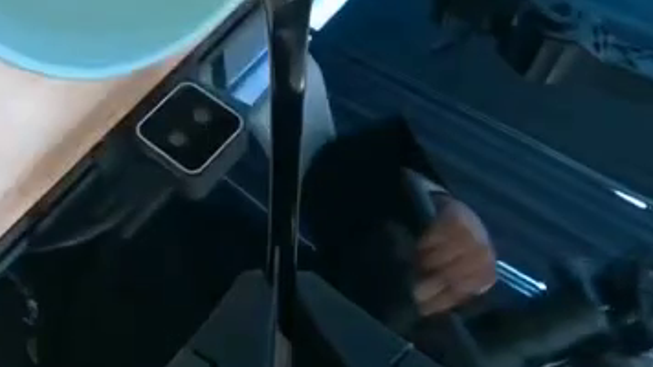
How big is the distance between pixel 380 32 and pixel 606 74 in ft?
6.31

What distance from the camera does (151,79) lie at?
0.30m

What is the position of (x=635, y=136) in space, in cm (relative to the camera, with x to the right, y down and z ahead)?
(109.0, -16.5, 233.4)

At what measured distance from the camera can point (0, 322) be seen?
0.29 metres

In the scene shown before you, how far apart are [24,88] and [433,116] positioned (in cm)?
222.0

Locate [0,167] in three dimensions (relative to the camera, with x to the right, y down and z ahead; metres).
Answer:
(-0.140, -0.007, 0.238)

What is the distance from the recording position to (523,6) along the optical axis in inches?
26.79

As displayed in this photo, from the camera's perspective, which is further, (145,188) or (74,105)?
(145,188)

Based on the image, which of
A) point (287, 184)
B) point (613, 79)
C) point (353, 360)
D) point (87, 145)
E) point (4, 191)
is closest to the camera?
point (353, 360)

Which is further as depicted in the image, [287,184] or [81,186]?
[81,186]

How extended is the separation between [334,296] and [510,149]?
2330 millimetres

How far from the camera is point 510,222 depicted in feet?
7.23

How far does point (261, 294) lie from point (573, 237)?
2258 mm

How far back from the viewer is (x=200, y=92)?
0.30 meters

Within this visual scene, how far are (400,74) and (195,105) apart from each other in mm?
2205

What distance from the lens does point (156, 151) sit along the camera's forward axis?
0.29 metres

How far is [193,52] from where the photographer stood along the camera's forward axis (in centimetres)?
32.5

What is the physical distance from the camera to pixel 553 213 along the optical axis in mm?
2219

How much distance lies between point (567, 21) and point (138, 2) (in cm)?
58.5

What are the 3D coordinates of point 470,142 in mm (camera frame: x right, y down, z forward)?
(522, -152, 2337)

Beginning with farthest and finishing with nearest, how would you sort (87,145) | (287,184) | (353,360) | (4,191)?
(87,145), (4,191), (287,184), (353,360)

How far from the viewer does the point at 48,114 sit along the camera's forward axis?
24.8 cm

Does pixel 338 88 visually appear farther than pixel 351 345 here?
Yes
